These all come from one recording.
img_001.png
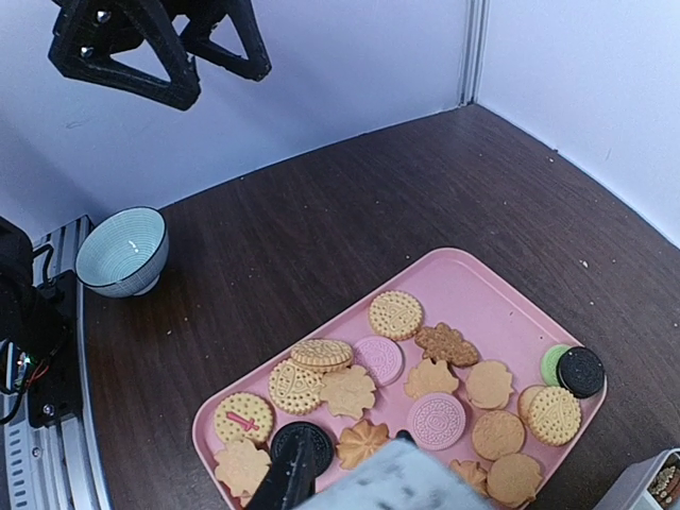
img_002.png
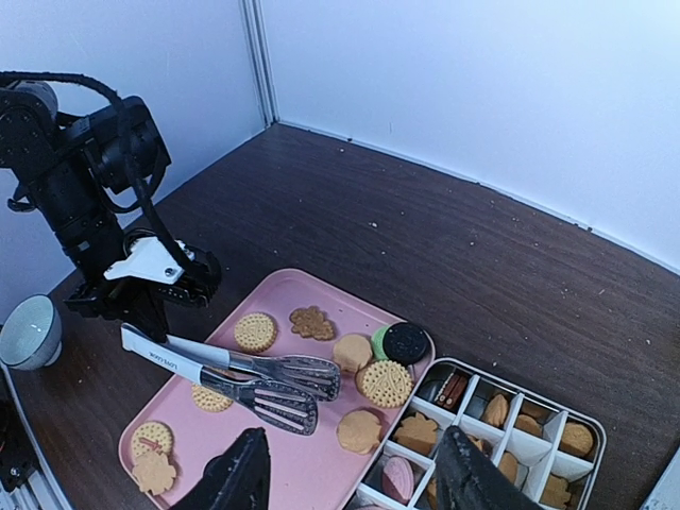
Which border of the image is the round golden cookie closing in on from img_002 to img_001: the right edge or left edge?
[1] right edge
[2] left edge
1
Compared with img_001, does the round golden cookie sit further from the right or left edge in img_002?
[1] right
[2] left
1
